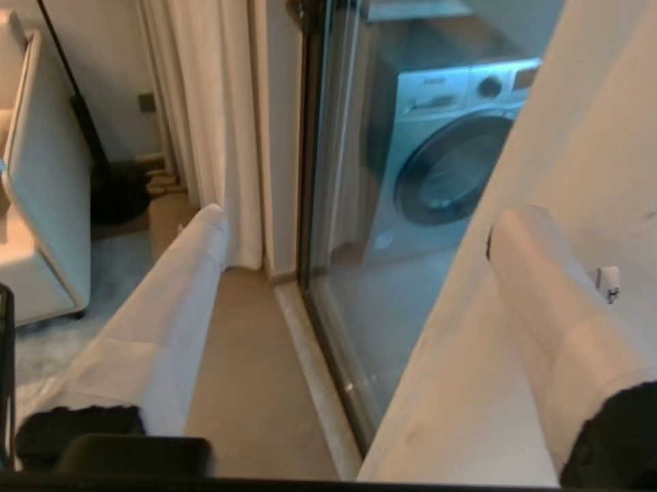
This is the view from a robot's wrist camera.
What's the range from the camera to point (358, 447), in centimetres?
About 137.3 centimetres
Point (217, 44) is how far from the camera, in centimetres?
About 114.3 centimetres
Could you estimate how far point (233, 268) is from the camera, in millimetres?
About 1881 millimetres
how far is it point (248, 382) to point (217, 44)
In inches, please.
About 42.8 inches
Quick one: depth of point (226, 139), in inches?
About 53.7 inches
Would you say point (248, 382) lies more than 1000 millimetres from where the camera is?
Yes
